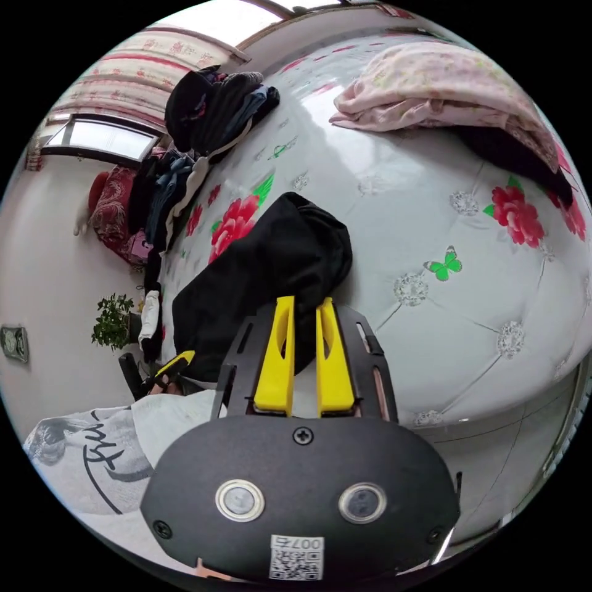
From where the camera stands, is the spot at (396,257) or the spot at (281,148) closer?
The spot at (396,257).

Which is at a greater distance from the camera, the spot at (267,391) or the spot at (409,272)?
The spot at (409,272).

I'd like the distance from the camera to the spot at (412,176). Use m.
0.149 m.

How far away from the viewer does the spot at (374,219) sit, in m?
0.179 m.

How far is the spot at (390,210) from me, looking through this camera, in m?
0.168 m.

